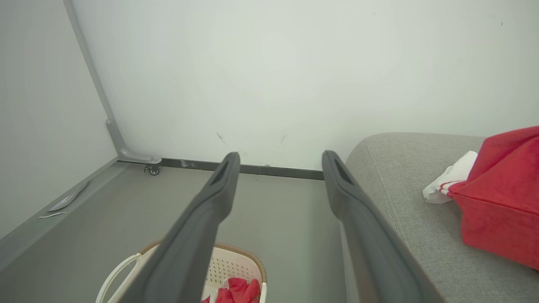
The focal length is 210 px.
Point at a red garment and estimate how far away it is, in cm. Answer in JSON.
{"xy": [497, 197], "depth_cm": 18.9}
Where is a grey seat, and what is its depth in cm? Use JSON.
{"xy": [397, 161], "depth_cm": 37.2}
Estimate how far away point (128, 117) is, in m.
0.874
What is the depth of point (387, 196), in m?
0.324
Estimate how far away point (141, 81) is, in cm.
78.1
